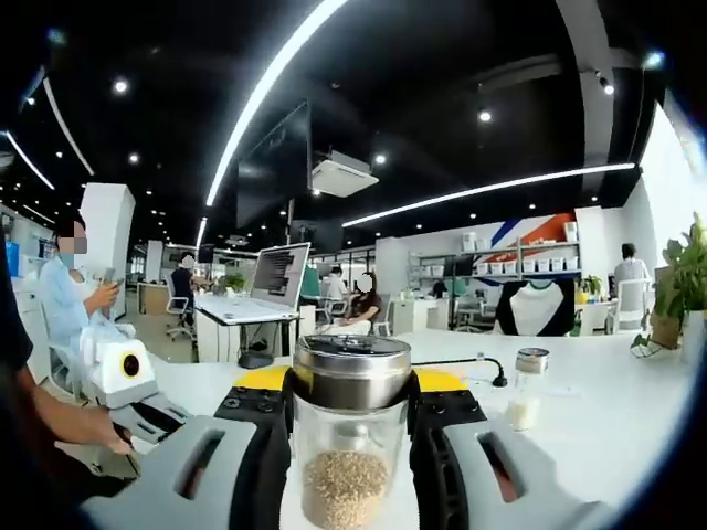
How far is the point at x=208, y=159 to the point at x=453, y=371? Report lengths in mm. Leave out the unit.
4167
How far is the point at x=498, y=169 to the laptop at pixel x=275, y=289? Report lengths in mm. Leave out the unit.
3921
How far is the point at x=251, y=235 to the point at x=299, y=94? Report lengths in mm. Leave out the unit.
4421
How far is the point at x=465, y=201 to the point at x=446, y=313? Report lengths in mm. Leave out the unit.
2417
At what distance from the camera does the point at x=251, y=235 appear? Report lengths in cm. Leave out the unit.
578.0
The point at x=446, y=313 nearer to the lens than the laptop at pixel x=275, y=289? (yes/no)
No
